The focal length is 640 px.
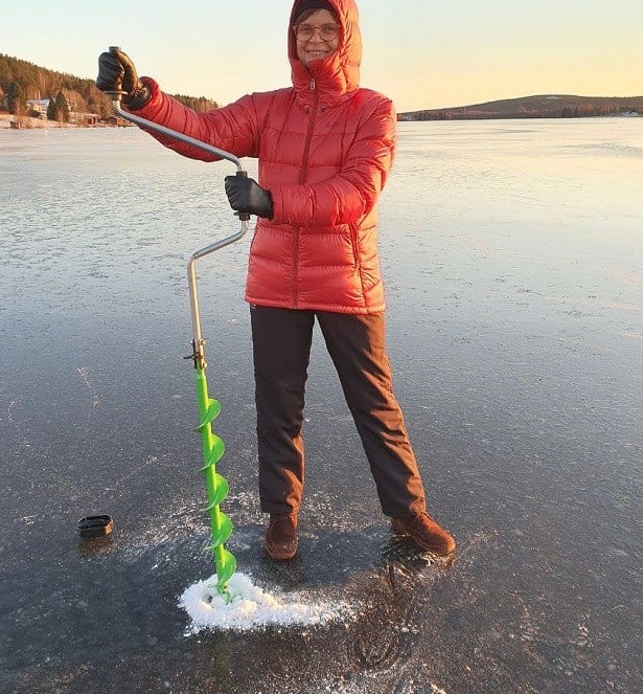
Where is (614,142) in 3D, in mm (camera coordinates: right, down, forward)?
(11593, -8080, 25579)

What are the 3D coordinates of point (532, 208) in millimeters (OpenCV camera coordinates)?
(3346, -2189, 10231)

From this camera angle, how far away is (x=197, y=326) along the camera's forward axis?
2.19 meters

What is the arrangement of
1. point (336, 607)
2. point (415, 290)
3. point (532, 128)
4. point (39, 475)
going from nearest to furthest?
1. point (336, 607)
2. point (39, 475)
3. point (415, 290)
4. point (532, 128)

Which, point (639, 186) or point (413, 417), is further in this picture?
point (639, 186)

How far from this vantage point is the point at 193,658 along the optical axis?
80.9 inches

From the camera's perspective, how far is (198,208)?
10574mm

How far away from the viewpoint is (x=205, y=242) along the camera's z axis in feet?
26.0

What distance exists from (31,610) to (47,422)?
147 centimetres

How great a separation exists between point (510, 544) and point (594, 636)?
0.52 metres

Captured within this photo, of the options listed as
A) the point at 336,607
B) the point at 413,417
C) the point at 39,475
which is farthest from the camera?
the point at 413,417

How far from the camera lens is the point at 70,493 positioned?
9.61 feet

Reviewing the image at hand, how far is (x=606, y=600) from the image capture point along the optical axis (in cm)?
233

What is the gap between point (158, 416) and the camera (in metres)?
3.64

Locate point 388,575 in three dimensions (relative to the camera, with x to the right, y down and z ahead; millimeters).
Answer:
(256, 873, 2481)

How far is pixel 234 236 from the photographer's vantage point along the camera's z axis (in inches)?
84.4

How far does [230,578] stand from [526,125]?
2399 inches

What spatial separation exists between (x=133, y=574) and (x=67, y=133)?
179ft

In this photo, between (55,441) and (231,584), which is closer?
(231,584)

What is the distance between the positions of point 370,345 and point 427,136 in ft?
118

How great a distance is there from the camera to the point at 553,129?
141ft

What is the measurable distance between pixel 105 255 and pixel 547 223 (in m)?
6.00

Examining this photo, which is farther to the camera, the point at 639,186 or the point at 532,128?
the point at 532,128
